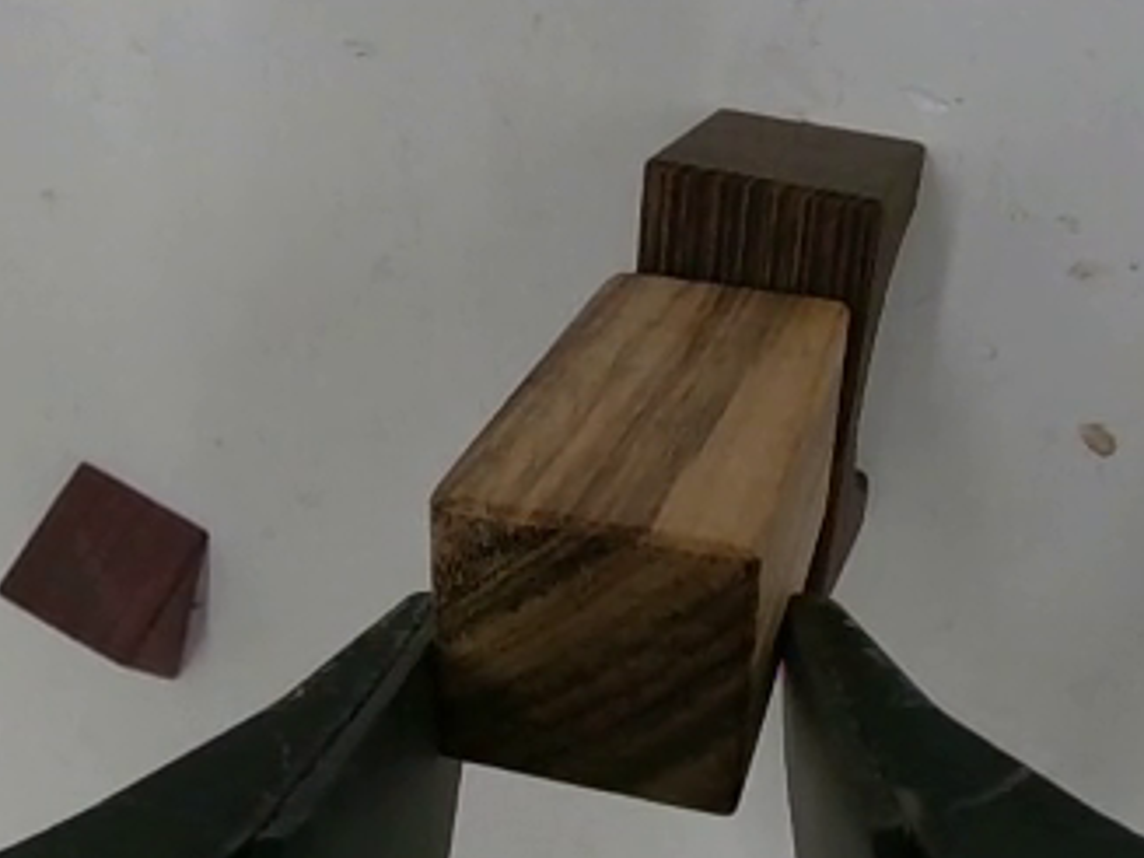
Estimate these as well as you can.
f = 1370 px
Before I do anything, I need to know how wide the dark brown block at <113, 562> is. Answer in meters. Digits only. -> 0.032
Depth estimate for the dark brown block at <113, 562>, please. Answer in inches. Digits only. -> 10.1
